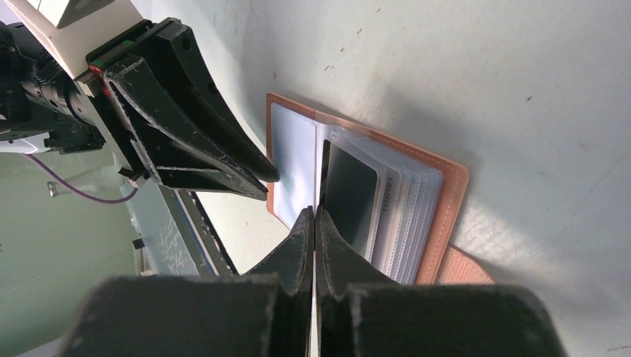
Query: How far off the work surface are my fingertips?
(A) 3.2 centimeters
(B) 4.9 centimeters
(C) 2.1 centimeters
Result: (B)
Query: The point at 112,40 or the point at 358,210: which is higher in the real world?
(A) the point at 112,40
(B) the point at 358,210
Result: (A)
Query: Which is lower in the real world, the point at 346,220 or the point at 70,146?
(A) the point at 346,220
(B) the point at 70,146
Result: (A)
